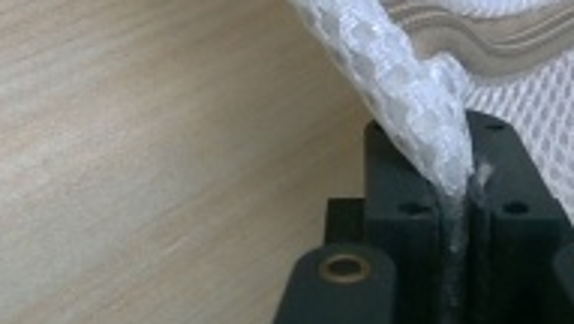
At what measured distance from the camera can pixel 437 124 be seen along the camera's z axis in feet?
0.28

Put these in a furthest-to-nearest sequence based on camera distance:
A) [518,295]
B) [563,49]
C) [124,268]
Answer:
[563,49]
[124,268]
[518,295]

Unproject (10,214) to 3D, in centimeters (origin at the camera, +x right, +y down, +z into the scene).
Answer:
(-4.3, 0.8, 11.1)

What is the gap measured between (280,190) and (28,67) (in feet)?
0.16

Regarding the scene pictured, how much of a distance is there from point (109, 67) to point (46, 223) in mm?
29

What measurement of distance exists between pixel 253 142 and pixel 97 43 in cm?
3.3

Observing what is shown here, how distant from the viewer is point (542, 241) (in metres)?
0.07

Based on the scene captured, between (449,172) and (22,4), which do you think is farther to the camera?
(22,4)

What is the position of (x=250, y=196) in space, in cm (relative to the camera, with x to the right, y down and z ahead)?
(-0.6, 0.6, 12.3)

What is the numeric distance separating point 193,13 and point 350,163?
0.140ft

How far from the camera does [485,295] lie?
77 millimetres

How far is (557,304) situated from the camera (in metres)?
0.06

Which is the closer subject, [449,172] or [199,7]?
[449,172]

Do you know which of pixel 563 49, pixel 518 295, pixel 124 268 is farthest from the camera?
pixel 563 49

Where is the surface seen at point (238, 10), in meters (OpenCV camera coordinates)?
(-0.009, -0.031, 0.133)

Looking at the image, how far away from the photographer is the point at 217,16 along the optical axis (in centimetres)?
13.1

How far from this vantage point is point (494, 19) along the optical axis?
12.3cm

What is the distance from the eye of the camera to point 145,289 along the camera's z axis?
0.372 ft

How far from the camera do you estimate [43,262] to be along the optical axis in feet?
0.36

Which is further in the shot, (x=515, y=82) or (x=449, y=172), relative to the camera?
(x=515, y=82)

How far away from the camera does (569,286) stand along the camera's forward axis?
0.06 m

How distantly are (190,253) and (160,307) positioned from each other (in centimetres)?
1.0

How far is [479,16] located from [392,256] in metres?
0.06
